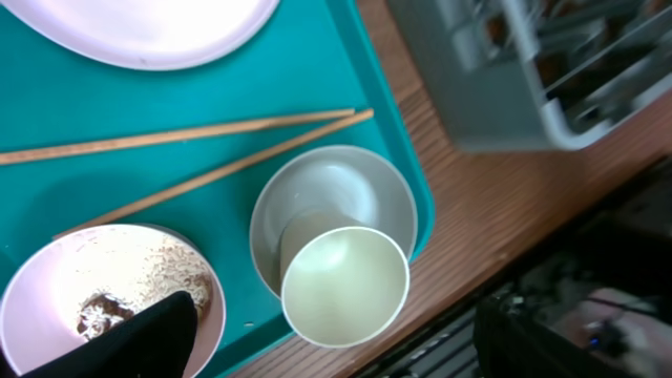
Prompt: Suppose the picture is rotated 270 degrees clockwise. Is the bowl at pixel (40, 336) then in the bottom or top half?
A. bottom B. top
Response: A

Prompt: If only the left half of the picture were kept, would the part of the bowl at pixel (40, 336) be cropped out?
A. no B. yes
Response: A

